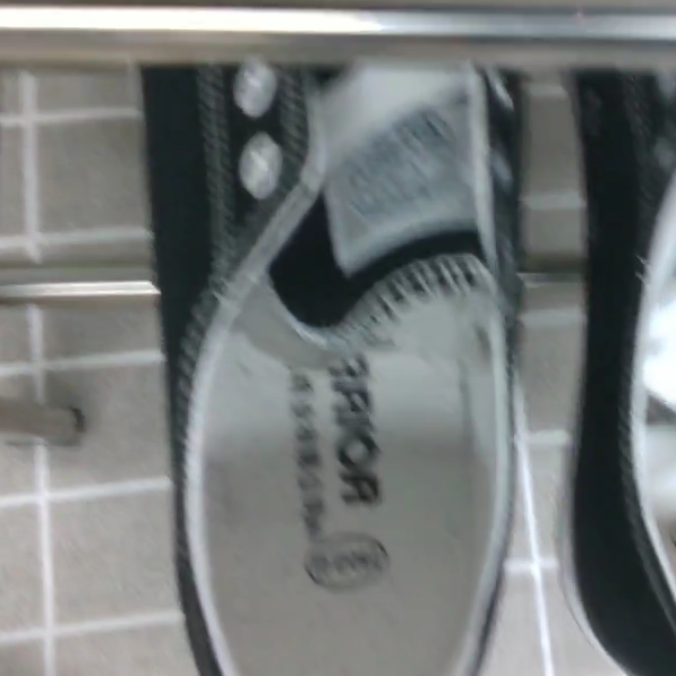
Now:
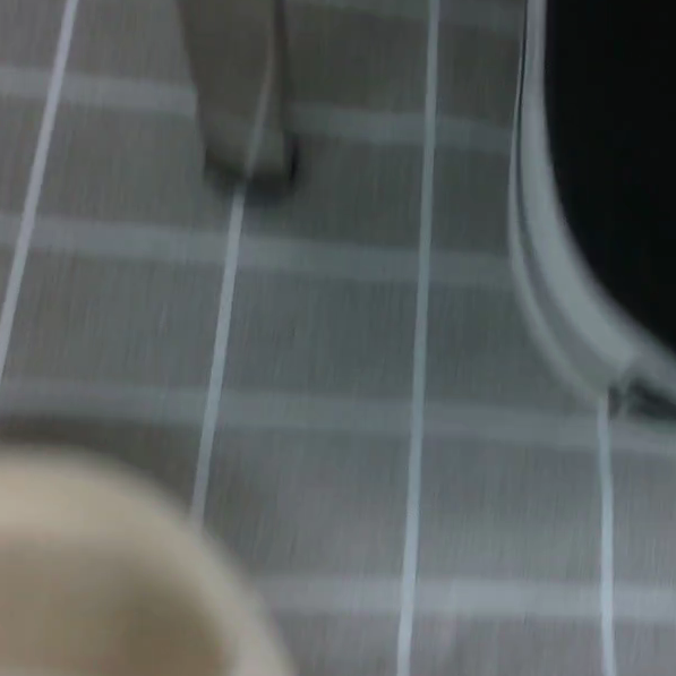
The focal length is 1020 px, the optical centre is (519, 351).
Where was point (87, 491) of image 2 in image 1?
out of view
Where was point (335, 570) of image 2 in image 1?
out of view
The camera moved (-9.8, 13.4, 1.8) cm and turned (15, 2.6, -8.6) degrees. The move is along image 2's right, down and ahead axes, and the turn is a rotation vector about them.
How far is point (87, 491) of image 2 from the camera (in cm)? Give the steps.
Match in image 1: out of view, so can't triangulate
Depth by eye ~ 19.8 cm
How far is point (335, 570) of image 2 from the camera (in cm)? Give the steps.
Match in image 1: out of view, so can't triangulate
Depth by eye ~ 23.1 cm
